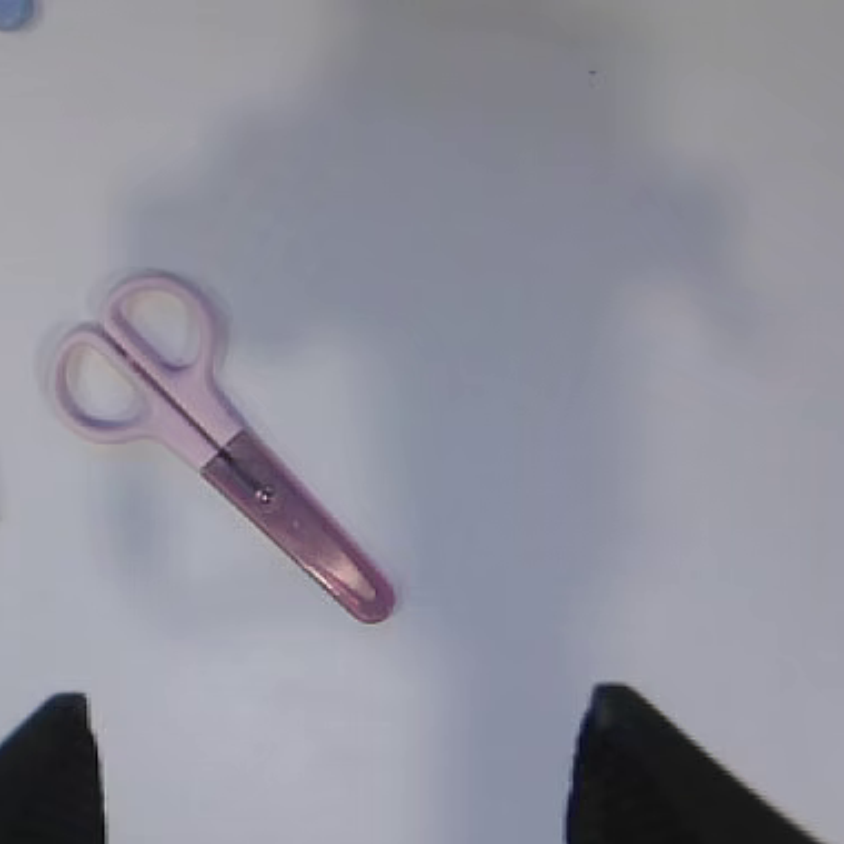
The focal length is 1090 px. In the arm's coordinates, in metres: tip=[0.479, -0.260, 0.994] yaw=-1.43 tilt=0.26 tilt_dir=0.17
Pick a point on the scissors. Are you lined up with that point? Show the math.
Scissors: pixel (185, 412)
Spot straight below the gripper: (326, 466)
Error right in the image ≈ -0.041 m
Error up in the image ≈ 0.016 m
Image right, in the arm's axes = (cos(yaw), sin(yaw)) = (cos(-1.43), sin(-1.43)) = (0.140, -0.990)
Image up, in the arm's axes = (-sin(yaw), cos(yaw)) = (0.990, 0.140)
Move = error right × image right + error up × image up = -0.041 × (0.140, -0.990) + 0.016 × (0.990, 0.140) = (0.010, 0.043) m
Goal = tip + move = (0.479, -0.260) + (0.010, 0.043) = (0.489, -0.217) m
Distance to move = √(0.010² + 0.043²) = 0.044 m
Lined up (within 0.02 m)? 0.044 ≥ 0.02, so no
